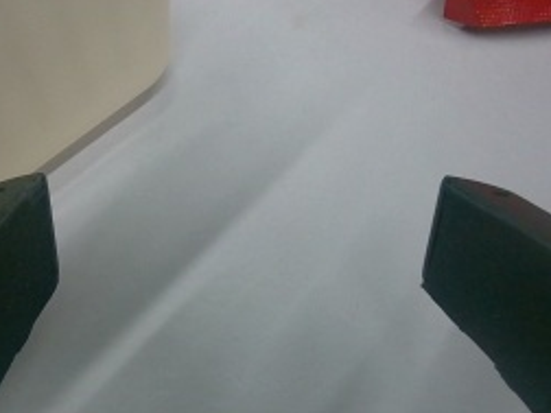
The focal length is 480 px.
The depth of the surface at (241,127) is 164 mm.
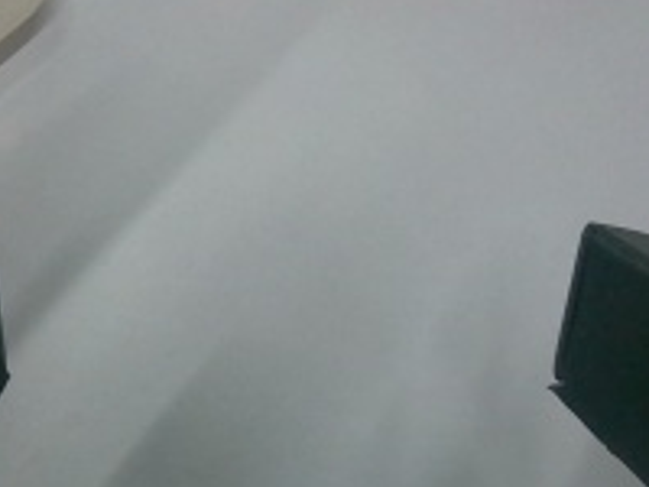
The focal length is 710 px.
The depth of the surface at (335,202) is 149 mm.
